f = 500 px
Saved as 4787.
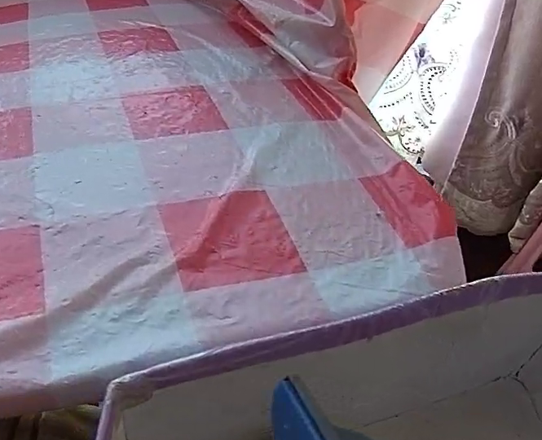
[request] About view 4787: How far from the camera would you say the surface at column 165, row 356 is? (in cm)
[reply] 17.7
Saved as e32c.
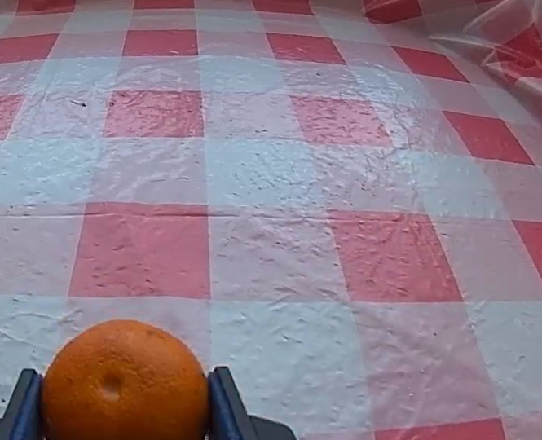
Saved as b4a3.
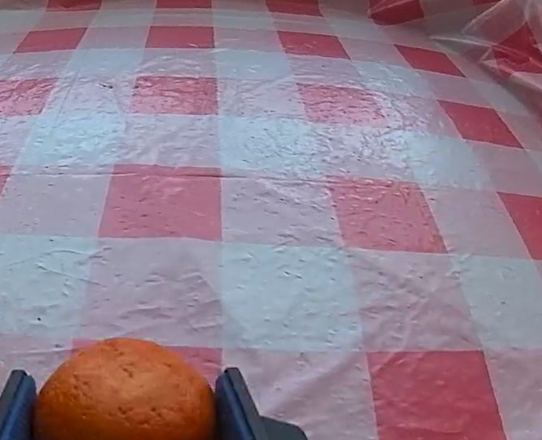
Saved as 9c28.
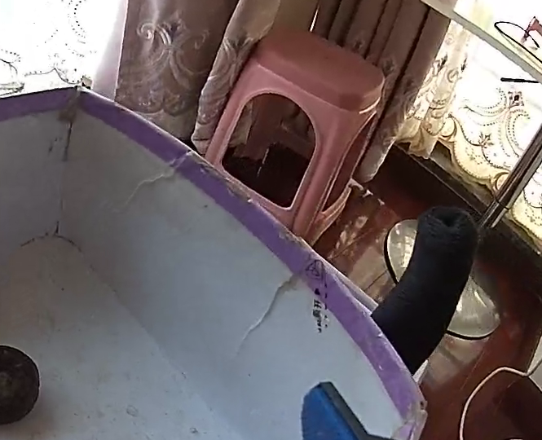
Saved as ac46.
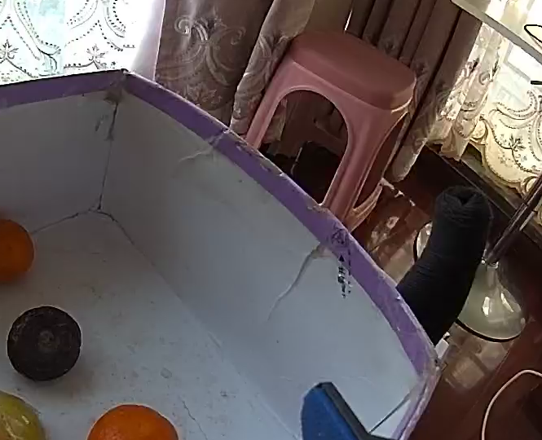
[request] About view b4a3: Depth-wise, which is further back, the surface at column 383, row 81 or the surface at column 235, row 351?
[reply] surface at column 383, row 81
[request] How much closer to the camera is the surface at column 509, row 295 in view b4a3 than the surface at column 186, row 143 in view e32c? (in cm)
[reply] 4.2
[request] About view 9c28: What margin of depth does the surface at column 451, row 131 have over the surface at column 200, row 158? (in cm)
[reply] 139.9
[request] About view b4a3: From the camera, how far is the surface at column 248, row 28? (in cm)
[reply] 43.5
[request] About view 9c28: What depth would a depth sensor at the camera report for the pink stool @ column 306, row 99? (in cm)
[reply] 101.7
